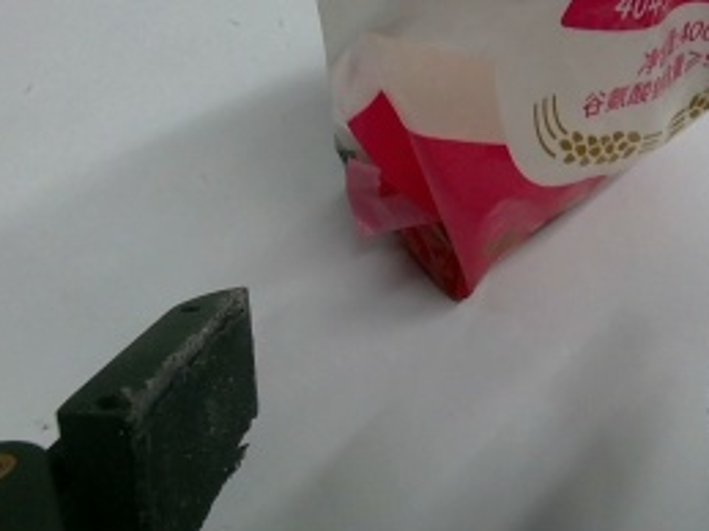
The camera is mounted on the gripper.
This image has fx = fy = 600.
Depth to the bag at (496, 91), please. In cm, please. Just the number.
9.8
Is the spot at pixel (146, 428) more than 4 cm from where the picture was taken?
Yes.
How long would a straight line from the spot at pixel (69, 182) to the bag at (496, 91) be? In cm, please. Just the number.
13.9
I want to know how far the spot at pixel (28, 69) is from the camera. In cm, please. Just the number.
22.1
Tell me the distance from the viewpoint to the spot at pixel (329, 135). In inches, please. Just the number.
7.7
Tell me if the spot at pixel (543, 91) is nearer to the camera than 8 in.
Yes.
